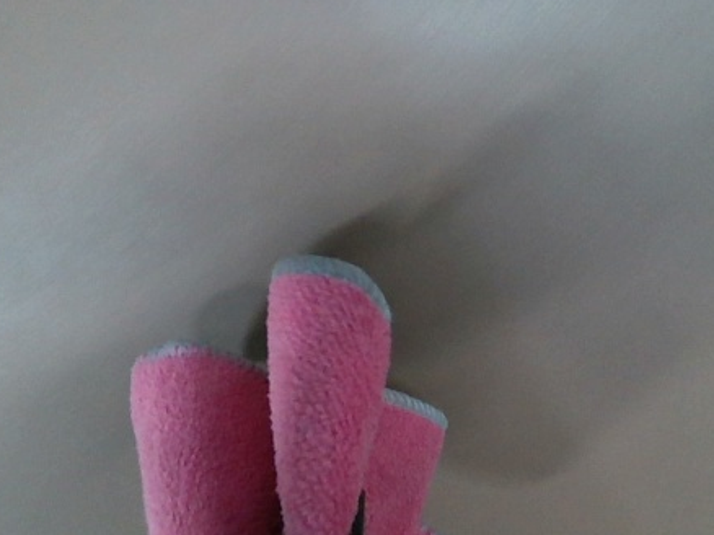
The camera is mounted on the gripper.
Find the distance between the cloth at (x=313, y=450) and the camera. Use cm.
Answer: 13.4 cm, roughly.
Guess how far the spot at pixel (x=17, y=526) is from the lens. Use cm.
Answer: Looks like 30.9 cm.
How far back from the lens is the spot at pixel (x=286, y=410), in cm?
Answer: It's roughly 14.1 cm from the lens.
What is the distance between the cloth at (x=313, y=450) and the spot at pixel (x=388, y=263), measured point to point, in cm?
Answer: Looks like 11.6 cm.
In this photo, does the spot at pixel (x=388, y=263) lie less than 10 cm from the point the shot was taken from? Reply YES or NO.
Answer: NO
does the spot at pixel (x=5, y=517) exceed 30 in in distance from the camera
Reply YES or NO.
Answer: NO
